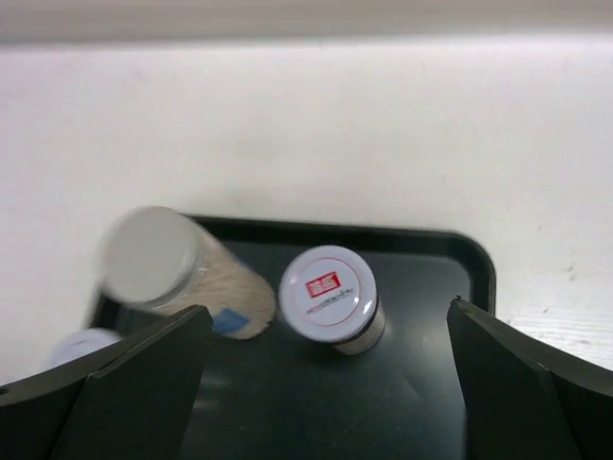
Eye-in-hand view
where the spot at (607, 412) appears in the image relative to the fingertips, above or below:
below
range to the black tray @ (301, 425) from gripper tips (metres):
0.208
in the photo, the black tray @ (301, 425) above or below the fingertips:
below
